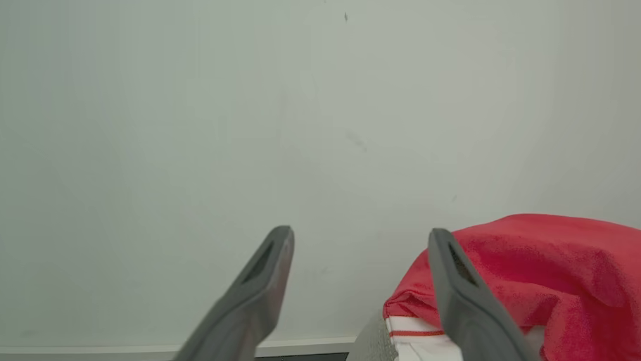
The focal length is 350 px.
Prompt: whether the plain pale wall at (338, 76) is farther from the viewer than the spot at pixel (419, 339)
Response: yes

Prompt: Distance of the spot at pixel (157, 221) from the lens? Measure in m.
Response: 0.535

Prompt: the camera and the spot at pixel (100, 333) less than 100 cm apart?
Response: yes

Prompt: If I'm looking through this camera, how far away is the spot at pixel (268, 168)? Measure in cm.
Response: 51.1

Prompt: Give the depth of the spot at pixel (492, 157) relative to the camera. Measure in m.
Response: 0.501

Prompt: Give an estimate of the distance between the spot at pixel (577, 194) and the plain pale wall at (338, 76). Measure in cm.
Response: 43.0

